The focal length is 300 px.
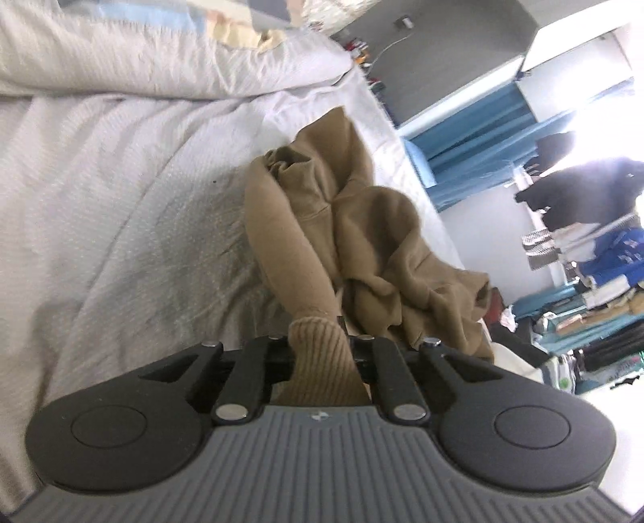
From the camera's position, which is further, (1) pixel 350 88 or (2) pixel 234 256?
(1) pixel 350 88

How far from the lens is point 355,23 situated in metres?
1.025

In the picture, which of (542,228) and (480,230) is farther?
(480,230)

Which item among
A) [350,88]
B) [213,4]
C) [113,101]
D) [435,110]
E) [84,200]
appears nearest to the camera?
[84,200]

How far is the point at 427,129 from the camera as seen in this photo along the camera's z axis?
2066 millimetres

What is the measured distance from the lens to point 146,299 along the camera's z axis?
0.246m

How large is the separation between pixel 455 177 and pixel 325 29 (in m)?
1.063

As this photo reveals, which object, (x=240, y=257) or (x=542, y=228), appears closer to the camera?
(x=240, y=257)

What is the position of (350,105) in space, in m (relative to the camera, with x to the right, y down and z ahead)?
(0.078, -0.418, 0.787)

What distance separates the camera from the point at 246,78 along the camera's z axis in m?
0.403

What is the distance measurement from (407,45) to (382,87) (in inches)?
11.59

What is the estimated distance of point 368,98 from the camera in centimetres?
83.7

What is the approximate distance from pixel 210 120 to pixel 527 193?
1514 mm

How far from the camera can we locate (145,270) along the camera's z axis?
254 millimetres

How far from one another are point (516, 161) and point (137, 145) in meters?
2.388

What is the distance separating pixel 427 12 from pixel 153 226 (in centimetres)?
164.3

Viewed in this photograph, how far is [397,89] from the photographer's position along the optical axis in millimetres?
1403

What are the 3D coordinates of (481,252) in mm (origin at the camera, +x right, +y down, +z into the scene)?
(1364, -3, 2367)

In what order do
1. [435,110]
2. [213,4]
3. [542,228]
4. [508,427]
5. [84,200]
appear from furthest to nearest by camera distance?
[542,228] → [435,110] → [213,4] → [84,200] → [508,427]

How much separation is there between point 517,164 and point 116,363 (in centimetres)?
247.0

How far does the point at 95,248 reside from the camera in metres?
0.221

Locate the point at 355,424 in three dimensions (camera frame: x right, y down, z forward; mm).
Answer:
(7, 37, 58)

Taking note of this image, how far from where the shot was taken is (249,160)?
0.421 meters
